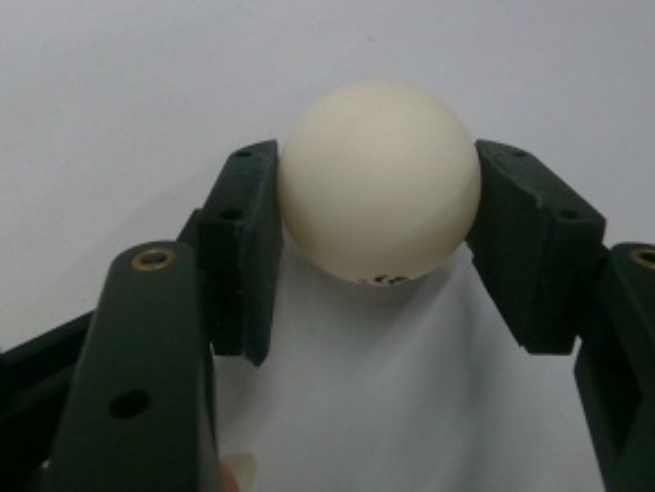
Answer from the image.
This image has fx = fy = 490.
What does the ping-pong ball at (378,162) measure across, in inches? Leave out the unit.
1.4
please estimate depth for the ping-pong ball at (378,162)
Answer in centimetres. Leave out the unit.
7.3
